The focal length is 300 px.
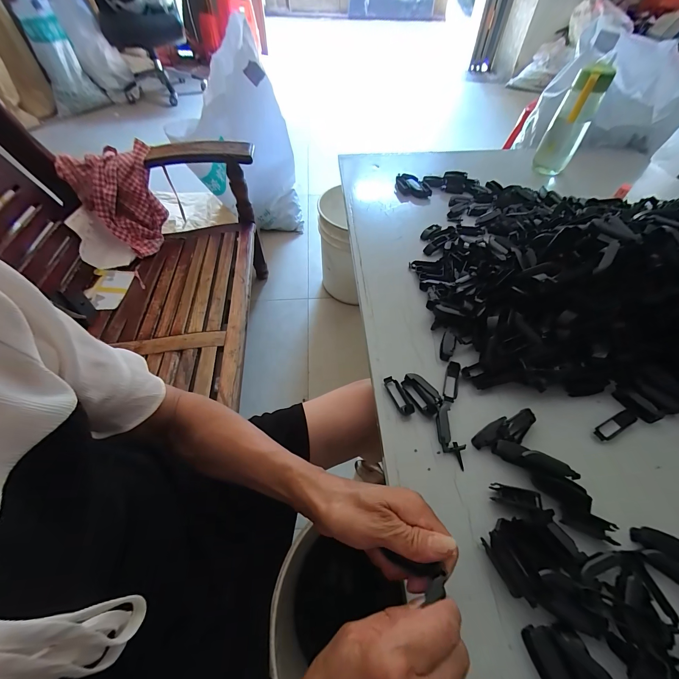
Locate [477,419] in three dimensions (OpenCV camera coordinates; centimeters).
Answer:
(16.6, 9.6, 36.6)

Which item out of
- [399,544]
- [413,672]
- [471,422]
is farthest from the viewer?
[471,422]

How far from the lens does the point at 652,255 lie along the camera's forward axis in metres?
0.350

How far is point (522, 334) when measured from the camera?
37.9cm

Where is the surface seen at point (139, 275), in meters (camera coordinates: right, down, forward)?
(-0.622, -0.199, 0.945)

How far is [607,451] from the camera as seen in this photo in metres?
0.351

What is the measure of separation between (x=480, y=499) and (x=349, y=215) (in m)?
0.534

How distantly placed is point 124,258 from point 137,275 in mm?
86

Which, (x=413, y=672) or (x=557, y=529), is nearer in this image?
(x=413, y=672)

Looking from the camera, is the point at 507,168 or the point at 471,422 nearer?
the point at 471,422

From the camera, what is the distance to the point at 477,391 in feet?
1.304

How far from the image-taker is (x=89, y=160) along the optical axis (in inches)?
34.42

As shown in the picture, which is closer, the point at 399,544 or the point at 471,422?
the point at 399,544

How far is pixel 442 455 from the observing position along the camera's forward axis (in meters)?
0.347

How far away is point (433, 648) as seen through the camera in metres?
0.166

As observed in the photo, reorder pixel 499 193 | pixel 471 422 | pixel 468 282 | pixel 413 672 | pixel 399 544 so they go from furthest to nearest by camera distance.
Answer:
pixel 499 193 → pixel 468 282 → pixel 471 422 → pixel 399 544 → pixel 413 672

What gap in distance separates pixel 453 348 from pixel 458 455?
14.1 cm

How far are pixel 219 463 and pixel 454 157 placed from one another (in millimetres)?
1005

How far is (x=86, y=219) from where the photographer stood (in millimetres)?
914

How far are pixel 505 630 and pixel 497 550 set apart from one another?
5.9cm

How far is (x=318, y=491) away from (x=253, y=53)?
4.214ft

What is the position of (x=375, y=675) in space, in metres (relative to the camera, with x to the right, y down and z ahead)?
(0.018, 0.171, 0.154)

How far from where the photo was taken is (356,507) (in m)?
0.227
